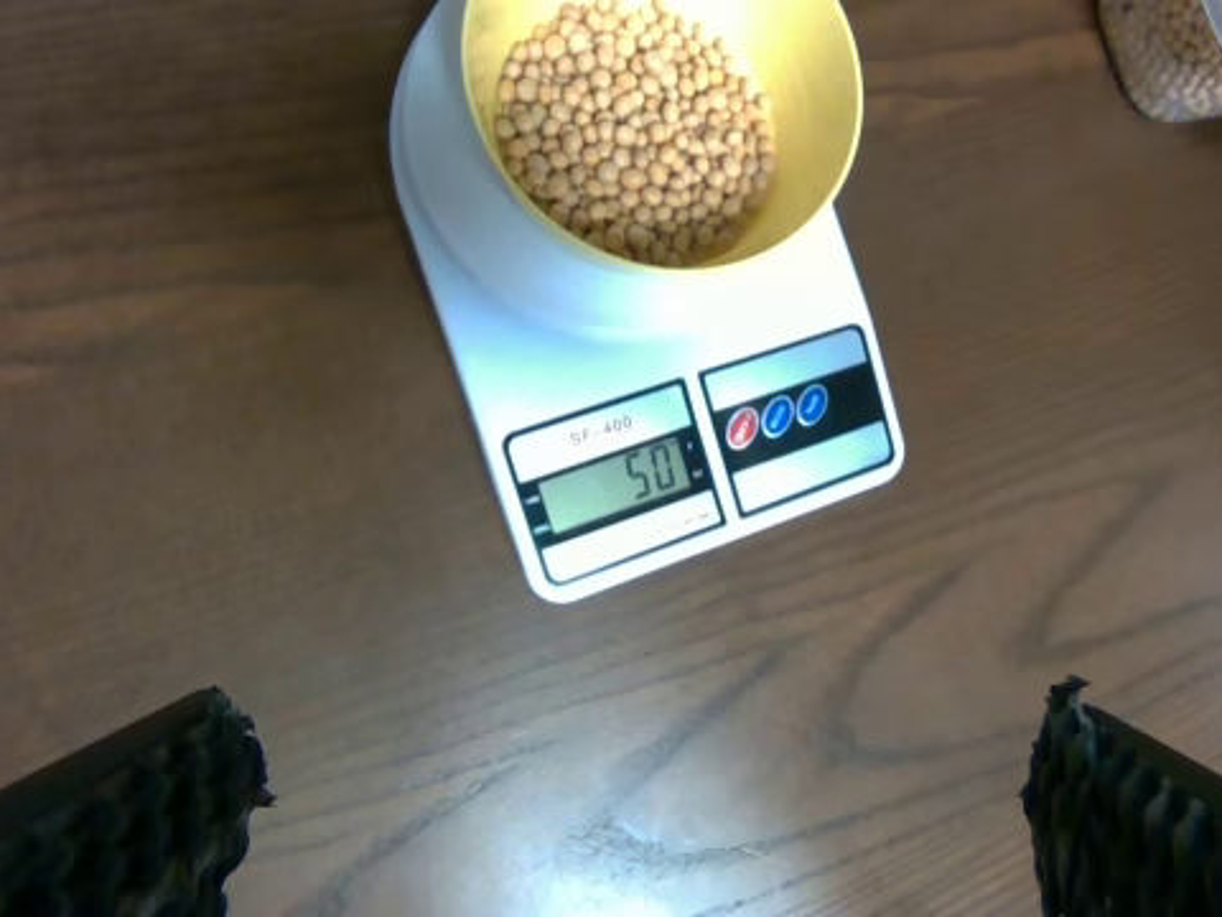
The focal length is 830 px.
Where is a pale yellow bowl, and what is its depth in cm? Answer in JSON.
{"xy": [810, 128], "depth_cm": 26.7}
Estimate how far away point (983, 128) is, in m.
0.356
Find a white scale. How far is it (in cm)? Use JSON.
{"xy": [681, 398], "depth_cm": 29.4}
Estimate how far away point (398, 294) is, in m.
0.295
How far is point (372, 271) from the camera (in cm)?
29.4
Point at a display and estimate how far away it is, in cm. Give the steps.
Location: (640, 475)
Edges: (546, 507), (684, 461)
Size in pixels = sqrt((684 - 546)^2 + (507 - 461)^2) = 145 px
Real size ≈ 5.1 cm
Distance = focal length * real size / size in pixels = 830 * 5.1 / 145 = 29.2 cm
